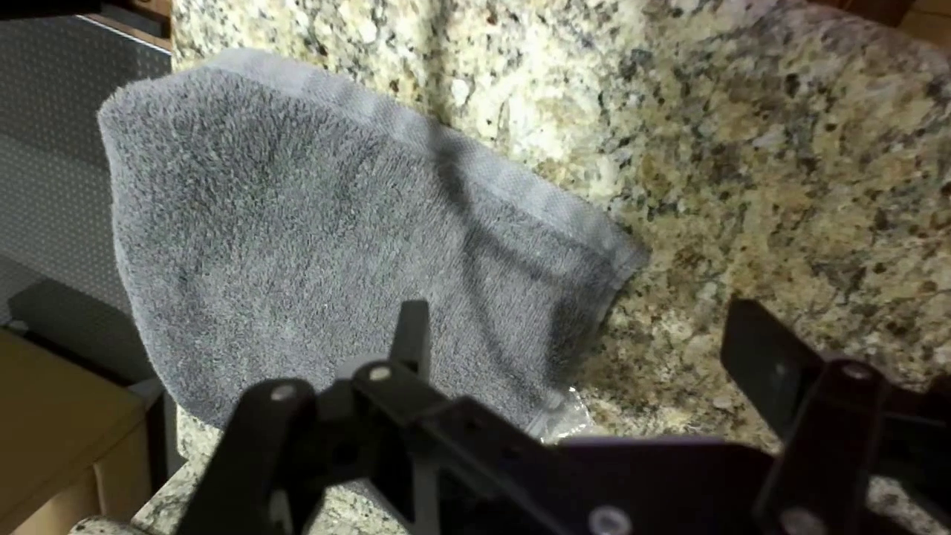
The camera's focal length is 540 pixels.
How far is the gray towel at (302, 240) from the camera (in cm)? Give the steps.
Actual span ≈ 32.5 cm
Edge pixels: (114, 234), (646, 252)
Span in the image = sqrt((646 - 114)^2 + (252 - 234)^2) = 532 px
Distance = focal length * actual span / span in the image = 540 * 32.5 / 532 = 33.0 cm
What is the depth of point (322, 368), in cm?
36.8
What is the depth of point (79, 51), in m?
1.301
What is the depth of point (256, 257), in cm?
34.5
